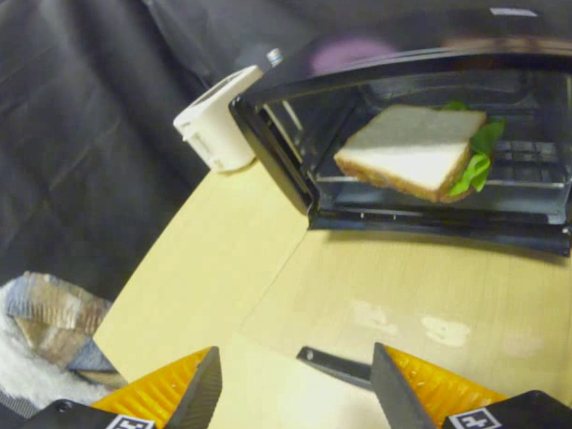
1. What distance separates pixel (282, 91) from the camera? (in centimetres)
21.3
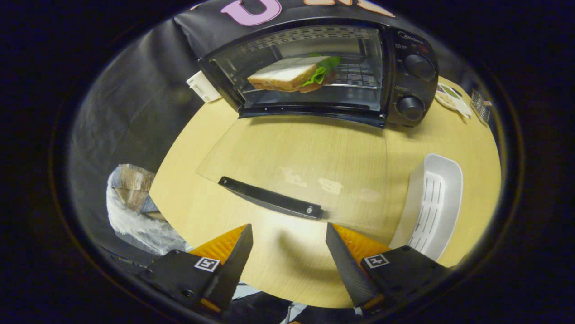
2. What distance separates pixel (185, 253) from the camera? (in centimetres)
6.0
